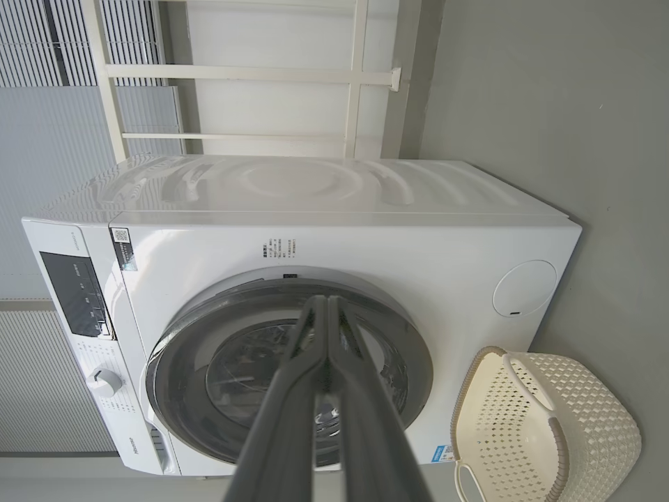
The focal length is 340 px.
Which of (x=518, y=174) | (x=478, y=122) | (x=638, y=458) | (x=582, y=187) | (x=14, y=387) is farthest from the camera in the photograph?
(x=14, y=387)

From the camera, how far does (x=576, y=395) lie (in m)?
0.435

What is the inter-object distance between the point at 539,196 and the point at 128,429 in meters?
0.864

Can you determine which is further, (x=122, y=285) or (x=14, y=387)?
(x=14, y=387)

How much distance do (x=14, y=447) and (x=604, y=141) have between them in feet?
8.969

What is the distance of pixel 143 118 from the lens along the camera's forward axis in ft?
3.460

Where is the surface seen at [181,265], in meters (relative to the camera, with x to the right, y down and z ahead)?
(-0.206, 0.020, 0.453)

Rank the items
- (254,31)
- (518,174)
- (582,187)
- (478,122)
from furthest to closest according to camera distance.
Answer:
1. (254,31)
2. (478,122)
3. (518,174)
4. (582,187)

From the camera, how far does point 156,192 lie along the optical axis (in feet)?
1.704

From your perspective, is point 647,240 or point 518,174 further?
point 518,174

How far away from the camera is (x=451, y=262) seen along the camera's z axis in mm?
497

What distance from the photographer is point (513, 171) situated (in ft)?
2.279

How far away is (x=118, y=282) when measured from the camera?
1.515ft

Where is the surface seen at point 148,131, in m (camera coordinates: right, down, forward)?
(-0.603, -0.388, 1.073)

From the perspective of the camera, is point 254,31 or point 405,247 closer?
point 405,247

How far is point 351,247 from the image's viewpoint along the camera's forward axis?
46.7 centimetres

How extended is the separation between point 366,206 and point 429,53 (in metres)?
0.786

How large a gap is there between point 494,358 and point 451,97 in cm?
72.8

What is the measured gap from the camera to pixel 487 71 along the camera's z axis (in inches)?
30.82

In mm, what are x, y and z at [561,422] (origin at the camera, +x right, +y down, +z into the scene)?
(259, 196, 397)

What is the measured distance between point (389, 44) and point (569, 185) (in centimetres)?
81.5

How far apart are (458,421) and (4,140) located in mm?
1533

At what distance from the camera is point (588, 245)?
0.516m
